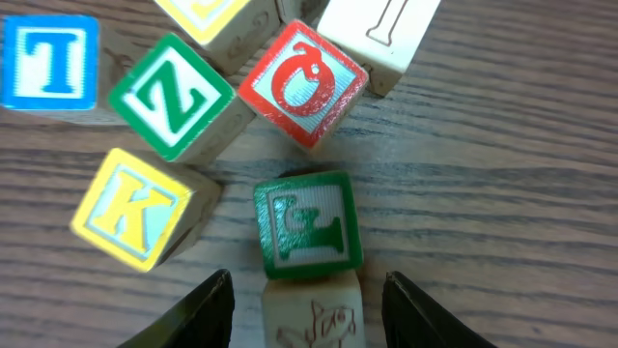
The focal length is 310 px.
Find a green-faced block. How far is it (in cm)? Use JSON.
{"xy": [305, 209], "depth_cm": 9.3}
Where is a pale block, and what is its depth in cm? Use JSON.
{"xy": [312, 309], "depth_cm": 8.9}
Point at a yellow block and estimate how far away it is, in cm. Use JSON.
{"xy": [131, 208], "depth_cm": 9.5}
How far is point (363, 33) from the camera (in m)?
0.09
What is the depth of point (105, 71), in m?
0.10
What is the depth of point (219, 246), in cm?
12.5
